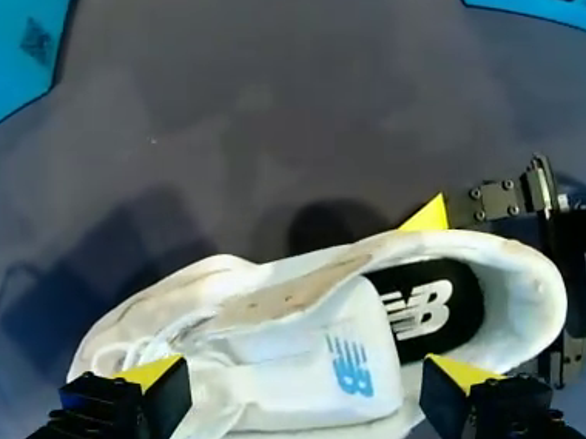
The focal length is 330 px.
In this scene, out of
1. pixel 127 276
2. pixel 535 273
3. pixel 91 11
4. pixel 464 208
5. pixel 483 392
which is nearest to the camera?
pixel 483 392

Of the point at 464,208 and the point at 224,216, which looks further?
the point at 224,216

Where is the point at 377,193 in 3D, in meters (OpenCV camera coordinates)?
(0.057, -0.018, 0.218)

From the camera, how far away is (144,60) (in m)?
0.235

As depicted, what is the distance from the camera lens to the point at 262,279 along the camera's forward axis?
16.1 cm

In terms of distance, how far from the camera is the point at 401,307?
17.4 centimetres

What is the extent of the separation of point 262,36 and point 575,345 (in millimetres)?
301

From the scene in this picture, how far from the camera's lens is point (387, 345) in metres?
0.114

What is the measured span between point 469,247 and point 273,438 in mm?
118

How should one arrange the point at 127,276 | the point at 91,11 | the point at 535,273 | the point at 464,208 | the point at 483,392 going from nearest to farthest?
the point at 483,392 < the point at 535,273 < the point at 464,208 < the point at 127,276 < the point at 91,11

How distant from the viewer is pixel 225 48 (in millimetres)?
233

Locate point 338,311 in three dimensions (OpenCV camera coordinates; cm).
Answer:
(1.7, 3.4, 11.8)

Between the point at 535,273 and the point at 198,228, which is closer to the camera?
the point at 535,273

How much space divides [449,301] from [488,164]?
4.68 inches

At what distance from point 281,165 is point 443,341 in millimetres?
154

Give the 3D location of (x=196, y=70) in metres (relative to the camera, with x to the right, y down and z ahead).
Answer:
(-0.077, -0.119, 0.232)

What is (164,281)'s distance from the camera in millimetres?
198

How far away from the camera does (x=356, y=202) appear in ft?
0.714

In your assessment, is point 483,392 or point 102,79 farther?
point 102,79

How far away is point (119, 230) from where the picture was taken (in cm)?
22.1

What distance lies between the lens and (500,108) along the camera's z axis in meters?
0.222

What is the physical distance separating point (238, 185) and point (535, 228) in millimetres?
235

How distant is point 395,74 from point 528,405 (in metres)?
0.235
